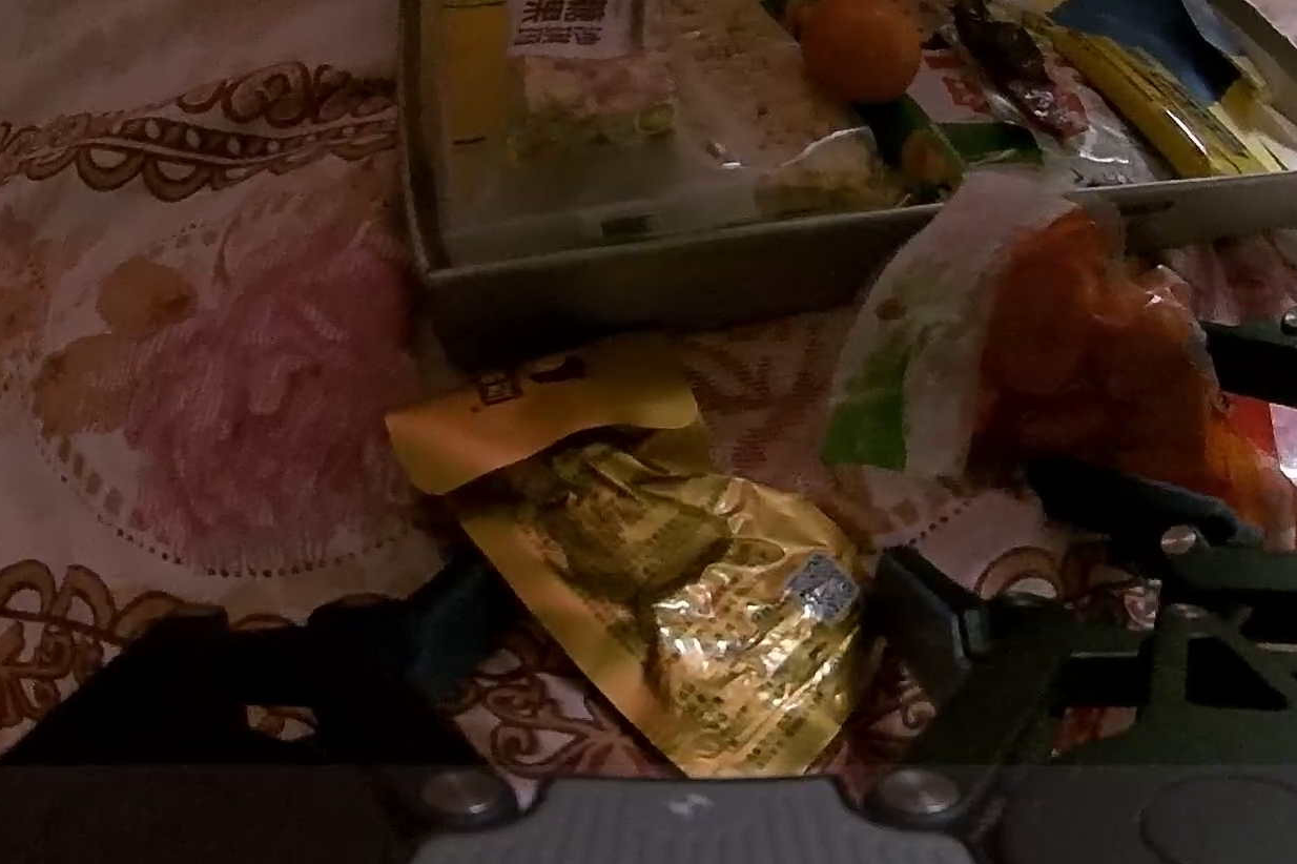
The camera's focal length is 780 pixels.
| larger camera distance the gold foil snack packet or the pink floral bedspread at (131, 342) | the pink floral bedspread |
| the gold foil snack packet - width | 46 millimeters |
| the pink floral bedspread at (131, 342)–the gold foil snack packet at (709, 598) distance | 160 millimeters |
